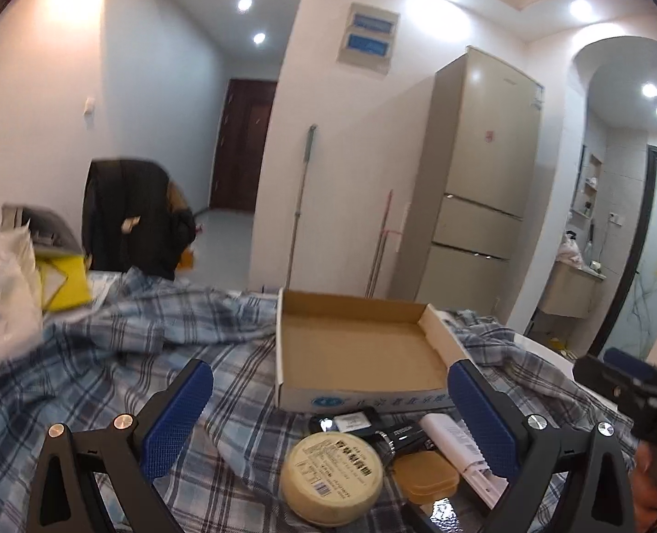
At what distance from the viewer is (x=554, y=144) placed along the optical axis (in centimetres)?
121.5

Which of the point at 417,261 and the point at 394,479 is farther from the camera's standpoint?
the point at 417,261

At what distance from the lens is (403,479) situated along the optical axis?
0.555ft

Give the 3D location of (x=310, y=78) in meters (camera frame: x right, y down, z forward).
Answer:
(-0.109, -1.140, 1.432)

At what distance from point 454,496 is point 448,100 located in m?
1.602

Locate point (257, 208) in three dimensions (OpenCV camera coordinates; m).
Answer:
(-0.435, -0.359, 1.687)

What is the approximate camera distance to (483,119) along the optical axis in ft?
3.565

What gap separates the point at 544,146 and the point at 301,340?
192.0cm

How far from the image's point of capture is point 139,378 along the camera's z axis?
0.766ft

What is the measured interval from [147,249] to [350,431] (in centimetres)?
135.8

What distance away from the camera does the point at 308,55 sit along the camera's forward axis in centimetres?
137.2

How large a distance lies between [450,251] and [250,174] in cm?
350.7

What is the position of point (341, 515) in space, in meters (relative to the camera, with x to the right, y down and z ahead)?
(0.008, 0.157, 0.127)

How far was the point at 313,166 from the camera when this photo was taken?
162.0 centimetres

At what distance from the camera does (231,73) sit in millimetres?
3448

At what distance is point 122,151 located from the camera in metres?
1.682

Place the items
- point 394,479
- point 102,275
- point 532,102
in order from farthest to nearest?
point 532,102 → point 102,275 → point 394,479

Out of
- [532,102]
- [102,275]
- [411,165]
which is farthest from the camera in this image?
[411,165]

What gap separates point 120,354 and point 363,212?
160.0 cm

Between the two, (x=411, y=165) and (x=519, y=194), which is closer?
(x=519, y=194)

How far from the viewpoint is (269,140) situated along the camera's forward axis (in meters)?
1.553

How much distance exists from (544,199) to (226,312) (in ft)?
5.976

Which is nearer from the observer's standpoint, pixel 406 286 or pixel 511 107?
pixel 511 107
